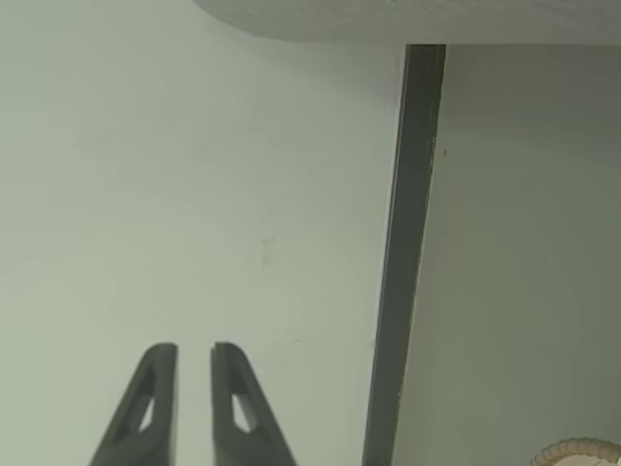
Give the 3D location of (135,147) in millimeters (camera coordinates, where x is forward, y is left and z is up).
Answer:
(584, 178, 87)

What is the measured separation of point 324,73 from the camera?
2.131 feet

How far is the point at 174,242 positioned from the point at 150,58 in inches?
7.33

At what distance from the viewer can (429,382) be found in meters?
0.78

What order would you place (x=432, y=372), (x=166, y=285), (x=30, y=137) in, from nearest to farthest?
(x=30, y=137) → (x=166, y=285) → (x=432, y=372)

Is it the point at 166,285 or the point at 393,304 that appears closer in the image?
the point at 166,285

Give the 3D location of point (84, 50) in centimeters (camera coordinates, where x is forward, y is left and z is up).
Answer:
(54.1, 21.0, 17.0)

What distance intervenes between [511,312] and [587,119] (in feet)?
0.67

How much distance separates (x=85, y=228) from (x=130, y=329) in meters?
0.13

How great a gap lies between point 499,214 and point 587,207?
0.345 feet

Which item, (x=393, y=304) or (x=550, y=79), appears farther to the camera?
(x=393, y=304)

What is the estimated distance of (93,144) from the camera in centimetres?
56.6

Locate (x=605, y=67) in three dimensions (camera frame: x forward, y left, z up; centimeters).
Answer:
(53.1, -23.6, 13.0)

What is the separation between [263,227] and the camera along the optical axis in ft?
2.21

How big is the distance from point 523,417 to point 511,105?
32.4 cm

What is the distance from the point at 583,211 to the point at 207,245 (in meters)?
0.37

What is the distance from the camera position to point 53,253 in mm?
576

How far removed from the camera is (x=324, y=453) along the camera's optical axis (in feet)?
2.71

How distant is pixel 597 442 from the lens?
1.205 ft

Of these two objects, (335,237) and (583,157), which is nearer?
(583,157)

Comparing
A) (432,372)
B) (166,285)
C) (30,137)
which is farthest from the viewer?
(432,372)

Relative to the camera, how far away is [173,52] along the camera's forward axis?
0.58m

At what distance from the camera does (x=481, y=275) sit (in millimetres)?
680
